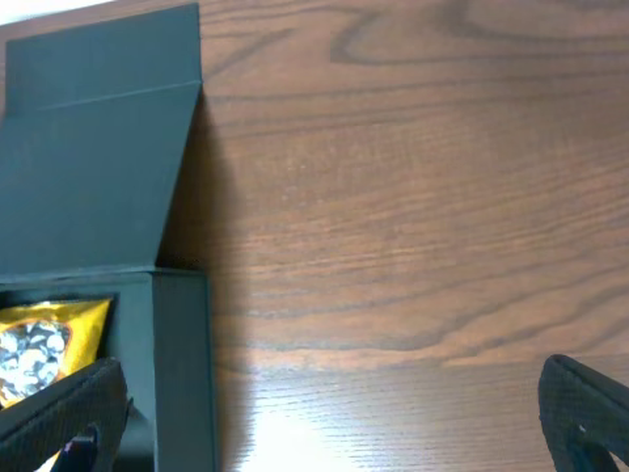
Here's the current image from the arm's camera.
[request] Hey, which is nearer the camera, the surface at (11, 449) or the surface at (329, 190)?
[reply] surface at (11, 449)
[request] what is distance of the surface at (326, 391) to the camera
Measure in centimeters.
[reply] 32.6
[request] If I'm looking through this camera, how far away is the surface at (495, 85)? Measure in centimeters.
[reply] 32.5
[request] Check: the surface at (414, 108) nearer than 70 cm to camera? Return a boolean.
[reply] True
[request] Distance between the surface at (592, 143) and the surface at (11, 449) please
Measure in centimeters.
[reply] 36.3
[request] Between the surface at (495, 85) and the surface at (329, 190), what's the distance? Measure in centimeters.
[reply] 15.3
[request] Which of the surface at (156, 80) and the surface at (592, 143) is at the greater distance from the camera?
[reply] surface at (156, 80)
